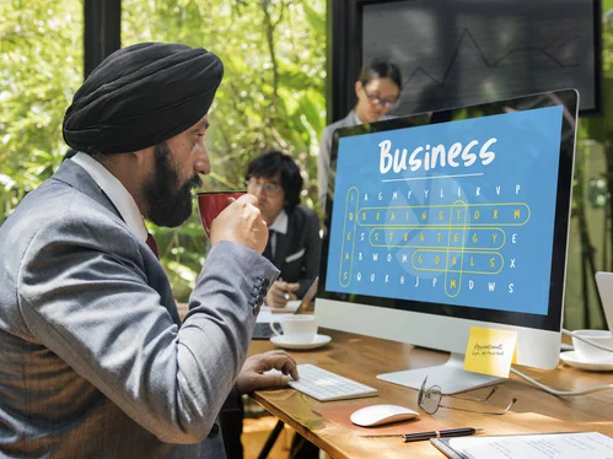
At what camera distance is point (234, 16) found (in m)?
3.81

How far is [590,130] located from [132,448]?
3.32 metres

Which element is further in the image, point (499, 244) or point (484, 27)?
point (484, 27)

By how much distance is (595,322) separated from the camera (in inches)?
146

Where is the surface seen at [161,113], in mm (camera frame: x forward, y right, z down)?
(1096, -216, -173)

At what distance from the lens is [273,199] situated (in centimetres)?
339

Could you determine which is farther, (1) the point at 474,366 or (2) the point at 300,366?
(2) the point at 300,366

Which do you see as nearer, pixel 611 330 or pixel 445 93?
pixel 611 330

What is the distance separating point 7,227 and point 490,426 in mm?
752

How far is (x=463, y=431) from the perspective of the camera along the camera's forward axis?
41.6 inches

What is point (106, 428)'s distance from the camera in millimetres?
970

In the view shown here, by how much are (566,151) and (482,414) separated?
17.6 inches

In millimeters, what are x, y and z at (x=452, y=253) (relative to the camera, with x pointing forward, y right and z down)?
(1380, 274, 45)

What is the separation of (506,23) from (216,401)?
3.13 m

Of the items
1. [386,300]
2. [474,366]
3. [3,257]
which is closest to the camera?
[3,257]

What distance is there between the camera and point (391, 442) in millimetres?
1026

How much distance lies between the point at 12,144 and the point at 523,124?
2.70 meters

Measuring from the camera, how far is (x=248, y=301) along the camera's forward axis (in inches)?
40.8

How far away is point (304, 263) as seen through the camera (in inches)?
139

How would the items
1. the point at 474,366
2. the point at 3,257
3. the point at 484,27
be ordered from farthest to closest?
the point at 484,27 > the point at 474,366 > the point at 3,257

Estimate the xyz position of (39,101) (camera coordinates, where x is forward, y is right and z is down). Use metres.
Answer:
(3.39, -1.23, -0.59)

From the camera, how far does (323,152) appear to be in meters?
3.55

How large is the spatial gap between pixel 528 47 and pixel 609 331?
7.84 feet
